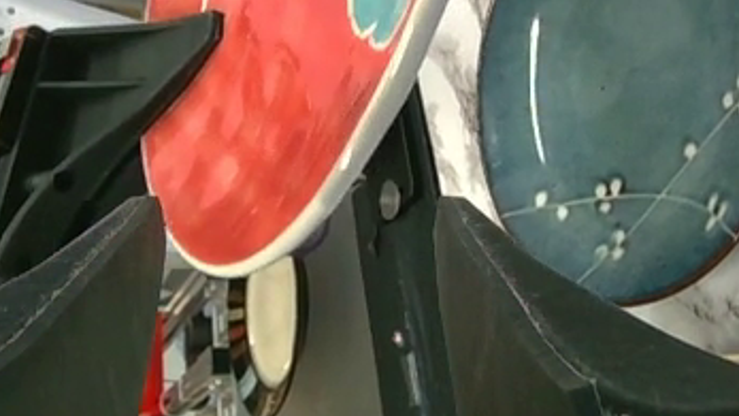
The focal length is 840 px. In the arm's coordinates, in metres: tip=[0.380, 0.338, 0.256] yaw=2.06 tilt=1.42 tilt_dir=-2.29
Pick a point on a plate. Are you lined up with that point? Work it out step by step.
Plate: at (639, 43)
Spot straight below the gripper: right of the image
Error right in the image ≈ -0.139 m
Error up in the image ≈ 0.119 m
Image right, in the arm's axes = (cos(yaw), sin(yaw)) = (cos(2.06), sin(2.06)) = (-0.470, 0.883)
Image up, in the arm's axes = (-sin(yaw), cos(yaw)) = (-0.883, -0.470)
Move = error right * image right + error up * image up = -0.139 * (-0.470, 0.883) + 0.119 * (-0.883, -0.470) = (-0.040, -0.179) m
Goal = tip + move = (0.380, 0.338) + (-0.040, -0.179) = (0.340, 0.159) m
Distance to move = sqrt((-0.040)^2 + (-0.179)^2) = 0.183 m
Lined up (within 0.02 m)? 0.183 >= 0.02, so no
